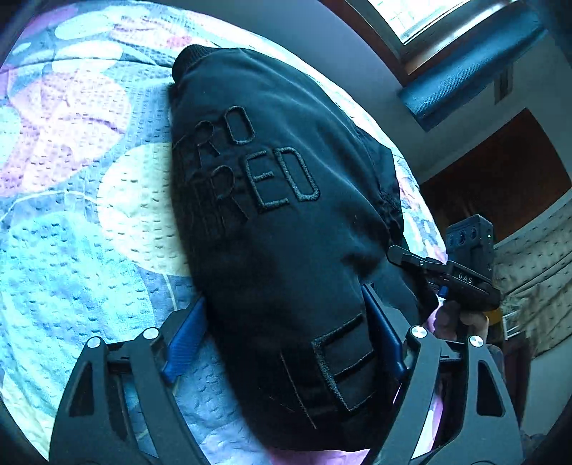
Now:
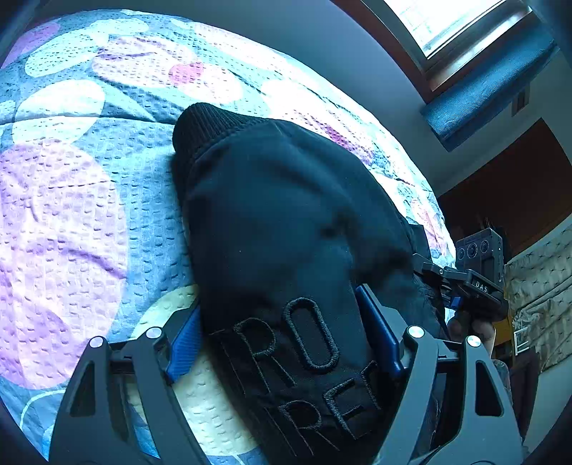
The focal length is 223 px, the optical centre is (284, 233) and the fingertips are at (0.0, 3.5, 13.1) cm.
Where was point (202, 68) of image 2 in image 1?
[190, 39]
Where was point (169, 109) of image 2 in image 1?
[167, 58]
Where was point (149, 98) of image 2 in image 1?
[153, 52]
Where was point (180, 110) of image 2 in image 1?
[174, 58]
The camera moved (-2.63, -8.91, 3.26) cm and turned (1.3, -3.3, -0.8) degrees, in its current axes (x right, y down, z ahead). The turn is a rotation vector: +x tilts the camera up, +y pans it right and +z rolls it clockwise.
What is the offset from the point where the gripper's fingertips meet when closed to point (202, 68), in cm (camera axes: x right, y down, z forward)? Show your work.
Same point in image 1: (190, 39)
Lens distortion: too large to triangulate
Estimated depth ≈ 17.6 cm
Right of the camera ≈ -8.8 cm
Down from the camera ≈ -17.6 cm
From the fingertips = (right, down, depth) - fingertips = (-8.8, -17.6, 17.6) - (0.0, 3.5, 13.1) = (-8.8, -21.1, 4.5) cm
Is that point where the fingertips would close? no
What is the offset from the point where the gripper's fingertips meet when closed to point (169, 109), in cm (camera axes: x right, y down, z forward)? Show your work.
Same point in image 1: (167, 58)
Lens distortion: too large to triangulate
Estimated depth ≈ 13.9 cm
Right of the camera ≈ -9.1 cm
Down from the camera ≈ -9.8 cm
From the fingertips = (right, down, depth) - fingertips = (-9.1, -9.8, 13.9) - (0.0, 3.5, 13.1) = (-9.1, -13.3, 0.8) cm
Is that point where the fingertips would close? no
